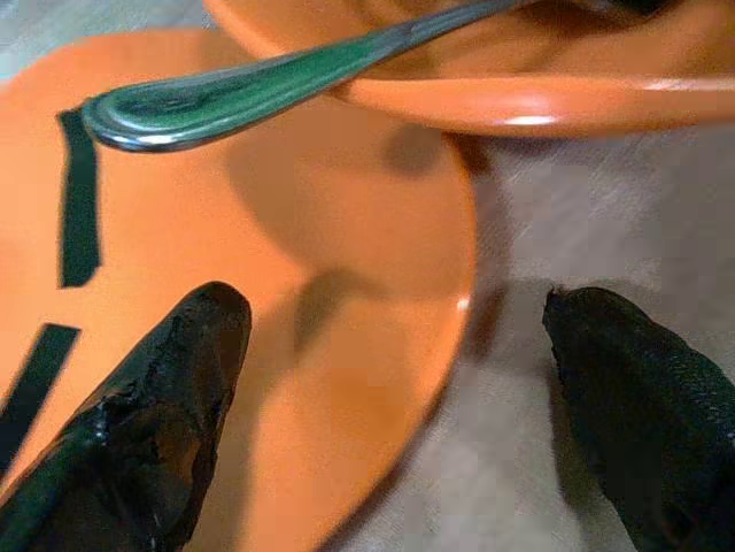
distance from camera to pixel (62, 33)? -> 23.9 centimeters
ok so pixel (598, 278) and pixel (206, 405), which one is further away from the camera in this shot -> pixel (598, 278)
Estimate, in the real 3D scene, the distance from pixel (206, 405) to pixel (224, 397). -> 0.9 centimeters
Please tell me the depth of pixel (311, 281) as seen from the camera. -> 12.4 centimeters
